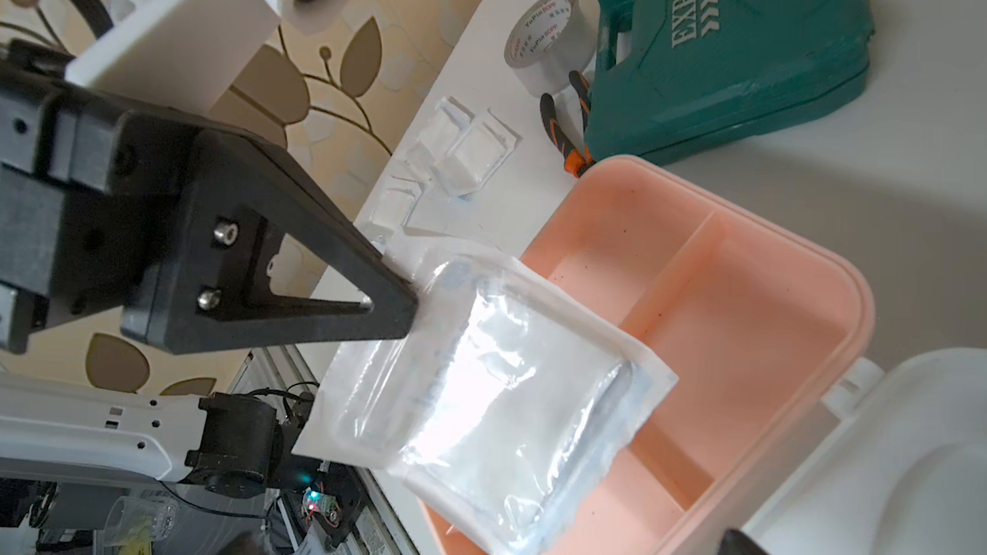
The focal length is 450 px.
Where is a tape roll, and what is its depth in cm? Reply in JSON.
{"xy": [544, 37], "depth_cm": 49.1}
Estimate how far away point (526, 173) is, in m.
0.480
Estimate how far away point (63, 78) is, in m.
0.128
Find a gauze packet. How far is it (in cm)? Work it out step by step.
Pixel: (509, 410)
Opposite edges: (413, 493), (552, 284)
Span in the image = sqrt((552 - 413)^2 + (493 - 284)^2) = 251 px
Actual span ≈ 9.4 cm
Depth = focal length * actual span / span in the image = 450 * 9.4 / 251 = 16.9 cm
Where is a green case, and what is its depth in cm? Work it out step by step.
Pixel: (725, 30)
Opposite edges: (597, 38), (871, 38)
Span in the image = 871 - 597 = 274 px
Actual span ≈ 21.4 cm
Depth = focal length * actual span / span in the image = 450 * 21.4 / 274 = 35.1 cm
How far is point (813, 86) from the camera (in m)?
0.297
